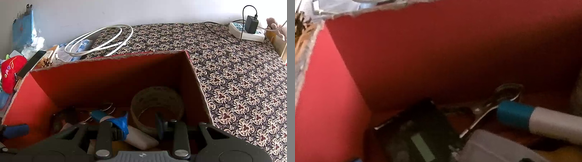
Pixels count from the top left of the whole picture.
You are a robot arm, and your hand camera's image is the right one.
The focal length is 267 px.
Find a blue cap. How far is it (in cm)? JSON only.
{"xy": [515, 114], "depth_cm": 21.2}
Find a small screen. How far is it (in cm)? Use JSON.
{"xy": [422, 149], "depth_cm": 22.3}
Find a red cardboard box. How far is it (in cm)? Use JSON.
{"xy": [436, 45], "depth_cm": 20.7}
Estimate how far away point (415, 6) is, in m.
0.18
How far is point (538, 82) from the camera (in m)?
0.25
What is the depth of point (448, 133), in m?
0.23
